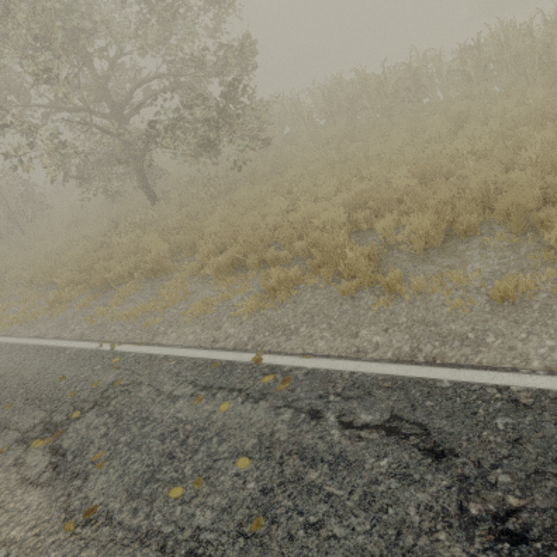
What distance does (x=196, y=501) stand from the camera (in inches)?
161

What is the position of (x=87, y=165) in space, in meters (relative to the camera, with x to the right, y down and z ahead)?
(-7.63, -4.62, 19.14)

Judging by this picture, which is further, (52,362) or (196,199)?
(196,199)

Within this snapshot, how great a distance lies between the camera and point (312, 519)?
343 centimetres

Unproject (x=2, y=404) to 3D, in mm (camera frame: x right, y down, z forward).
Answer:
(-4270, 1967, 7522)

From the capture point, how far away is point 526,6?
30387 mm

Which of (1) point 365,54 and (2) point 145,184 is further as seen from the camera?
(1) point 365,54

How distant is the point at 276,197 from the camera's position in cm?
1142

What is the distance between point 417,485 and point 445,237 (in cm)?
443

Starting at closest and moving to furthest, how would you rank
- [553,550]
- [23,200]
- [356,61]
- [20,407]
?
[553,550] → [20,407] → [23,200] → [356,61]

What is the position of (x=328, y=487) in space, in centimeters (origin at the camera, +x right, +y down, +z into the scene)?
(42, 169, 363)

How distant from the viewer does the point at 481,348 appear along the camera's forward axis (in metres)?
4.47

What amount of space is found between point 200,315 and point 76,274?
6.06 m

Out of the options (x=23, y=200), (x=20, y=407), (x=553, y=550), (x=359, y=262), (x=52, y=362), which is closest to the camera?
(x=553, y=550)

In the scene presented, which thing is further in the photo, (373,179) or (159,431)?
(373,179)

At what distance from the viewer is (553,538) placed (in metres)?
2.62

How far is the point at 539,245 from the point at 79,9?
1158cm

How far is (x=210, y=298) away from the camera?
8213 mm

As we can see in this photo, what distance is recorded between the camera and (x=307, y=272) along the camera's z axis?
7582 mm

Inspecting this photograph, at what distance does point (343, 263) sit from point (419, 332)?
227 cm

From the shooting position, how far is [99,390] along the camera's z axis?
6664 mm

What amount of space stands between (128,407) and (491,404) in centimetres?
437
